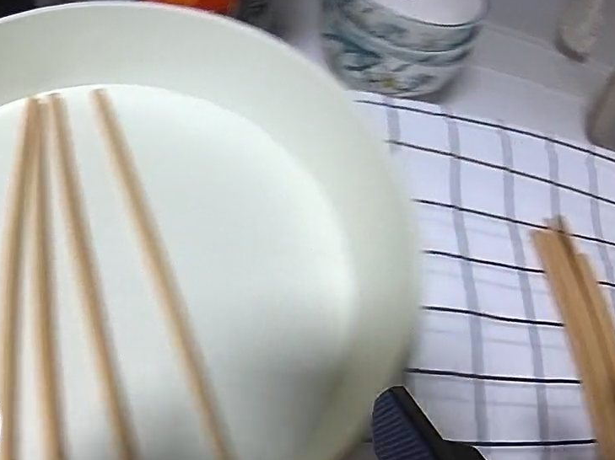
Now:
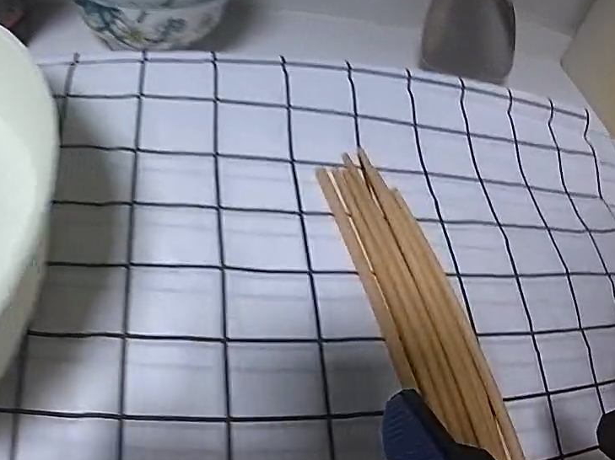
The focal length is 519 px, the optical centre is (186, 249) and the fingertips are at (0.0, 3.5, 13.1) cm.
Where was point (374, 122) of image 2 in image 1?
[567, 191]
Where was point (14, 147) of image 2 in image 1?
[303, 178]
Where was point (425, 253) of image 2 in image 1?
[605, 312]
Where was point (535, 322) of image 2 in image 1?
out of view
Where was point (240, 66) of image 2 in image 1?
[469, 125]
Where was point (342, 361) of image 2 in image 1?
[555, 399]
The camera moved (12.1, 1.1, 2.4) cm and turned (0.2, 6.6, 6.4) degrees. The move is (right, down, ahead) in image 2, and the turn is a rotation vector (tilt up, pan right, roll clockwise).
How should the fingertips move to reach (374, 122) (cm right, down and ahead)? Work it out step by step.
Match in image 1: (567, 191)
Lens distortion: too large to triangulate
Estimated depth: about 32.5 cm
Right of the camera: about 12.7 cm
Down from the camera: about -8.6 cm
Offset = (right, down, depth) - fingertips = (12.7, -8.6, 32.5) - (0.0, 3.5, 13.1) = (12.7, -12.1, 19.4) cm
Between the fingers? no
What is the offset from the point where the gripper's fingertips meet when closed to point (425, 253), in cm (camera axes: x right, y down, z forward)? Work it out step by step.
Match in image 1: (605, 312)
Lens distortion: too large to triangulate
Estimated depth: about 27.6 cm
Right of the camera: about 13.8 cm
Down from the camera: about 0.2 cm
Offset = (right, down, depth) - fingertips = (13.8, 0.2, 27.6) - (0.0, 3.5, 13.1) = (13.8, -3.3, 14.5) cm
Between the fingers? no
